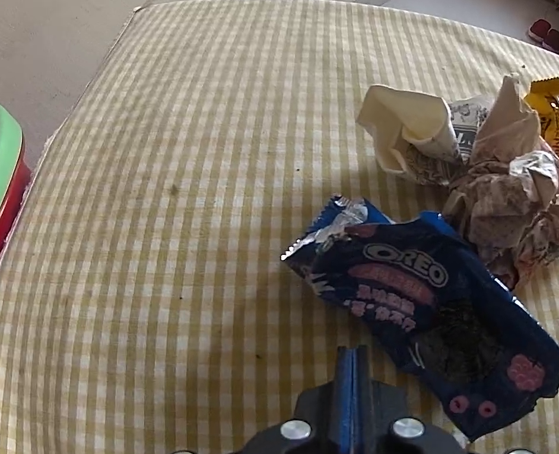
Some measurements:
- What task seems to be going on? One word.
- Cleaning
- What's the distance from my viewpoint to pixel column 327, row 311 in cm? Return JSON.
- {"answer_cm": 15.8}
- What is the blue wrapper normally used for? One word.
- Packaging
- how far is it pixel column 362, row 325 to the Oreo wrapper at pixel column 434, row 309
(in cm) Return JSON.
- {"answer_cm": 3.8}
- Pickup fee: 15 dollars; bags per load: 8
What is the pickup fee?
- The pickup fee is 15 dollars.
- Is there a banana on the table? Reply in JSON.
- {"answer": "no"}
